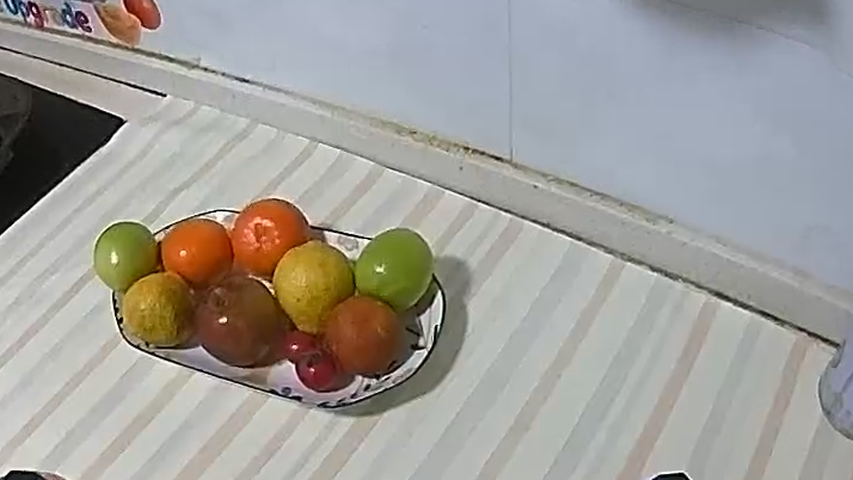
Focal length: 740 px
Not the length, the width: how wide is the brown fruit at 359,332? 5.6 cm
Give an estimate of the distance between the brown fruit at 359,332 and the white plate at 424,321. 6.4 cm
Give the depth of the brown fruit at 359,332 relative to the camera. 50.1 cm
